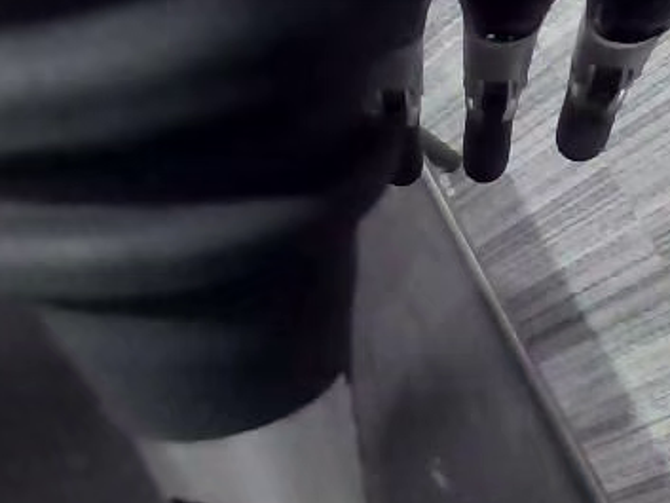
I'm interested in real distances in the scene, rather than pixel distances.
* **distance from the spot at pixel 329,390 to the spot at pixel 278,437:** 0.8 centimetres.
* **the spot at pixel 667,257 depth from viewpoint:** 52.4 centimetres.
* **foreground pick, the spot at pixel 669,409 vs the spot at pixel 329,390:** The spot at pixel 329,390.
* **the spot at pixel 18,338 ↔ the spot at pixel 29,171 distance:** 8.3 centimetres.
